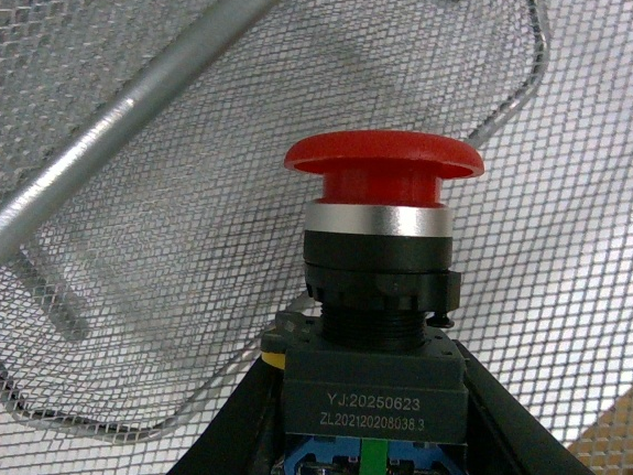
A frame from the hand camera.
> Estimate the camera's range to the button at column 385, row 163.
7.7 centimeters
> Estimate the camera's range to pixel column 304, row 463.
7.8 centimeters
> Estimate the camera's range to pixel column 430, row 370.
7.4 centimeters
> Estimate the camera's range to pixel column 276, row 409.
7.6 centimeters
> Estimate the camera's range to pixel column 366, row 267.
7.6 centimeters
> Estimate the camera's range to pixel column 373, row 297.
7.6 centimeters
